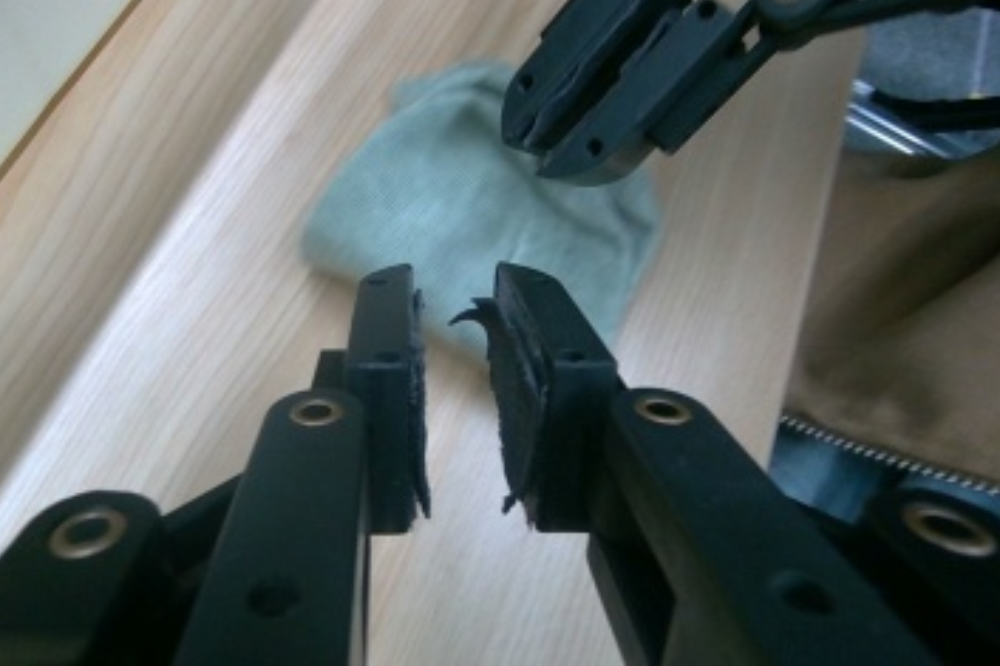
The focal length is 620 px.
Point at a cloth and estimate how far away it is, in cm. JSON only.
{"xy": [477, 199], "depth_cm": 16.2}
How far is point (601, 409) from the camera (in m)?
0.077
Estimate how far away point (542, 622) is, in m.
0.149
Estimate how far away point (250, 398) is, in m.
0.152
